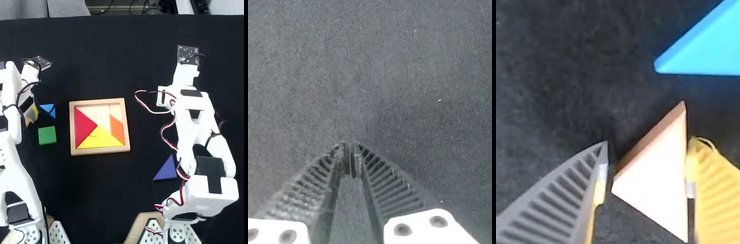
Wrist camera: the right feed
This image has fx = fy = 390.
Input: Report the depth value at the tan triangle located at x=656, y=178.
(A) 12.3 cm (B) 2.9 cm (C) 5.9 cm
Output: (A)
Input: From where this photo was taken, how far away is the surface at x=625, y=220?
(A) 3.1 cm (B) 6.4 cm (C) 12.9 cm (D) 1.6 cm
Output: (C)
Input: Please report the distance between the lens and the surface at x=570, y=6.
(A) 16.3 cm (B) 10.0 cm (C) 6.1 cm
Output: (B)
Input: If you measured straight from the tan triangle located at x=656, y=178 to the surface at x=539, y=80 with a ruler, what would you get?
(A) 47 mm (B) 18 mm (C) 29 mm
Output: (A)
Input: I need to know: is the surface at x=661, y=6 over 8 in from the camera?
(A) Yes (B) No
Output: (B)
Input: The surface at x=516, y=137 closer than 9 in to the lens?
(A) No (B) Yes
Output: (B)
